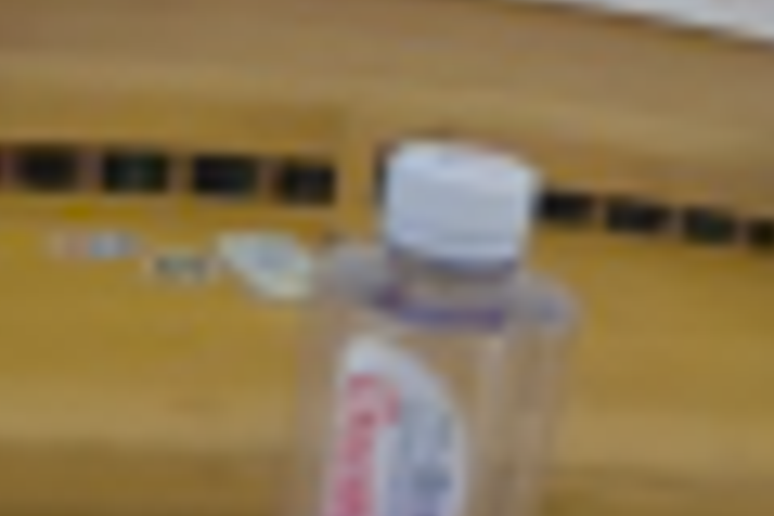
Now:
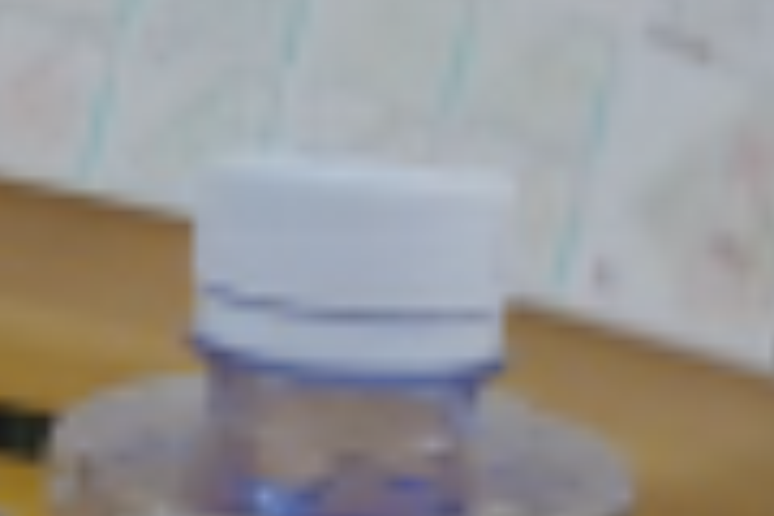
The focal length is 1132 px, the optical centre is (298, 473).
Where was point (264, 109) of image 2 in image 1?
out of view
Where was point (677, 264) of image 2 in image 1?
out of view
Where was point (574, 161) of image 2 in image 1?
out of view
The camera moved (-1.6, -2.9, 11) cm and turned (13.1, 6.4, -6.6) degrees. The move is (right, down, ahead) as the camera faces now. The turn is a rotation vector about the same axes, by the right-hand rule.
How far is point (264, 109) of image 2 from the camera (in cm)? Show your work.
Same point in image 1: out of view, so can't triangulate
Estimated depth ≈ 79.3 cm
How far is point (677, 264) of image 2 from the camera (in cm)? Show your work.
Same point in image 1: out of view, so can't triangulate
Estimated depth ≈ 87.2 cm
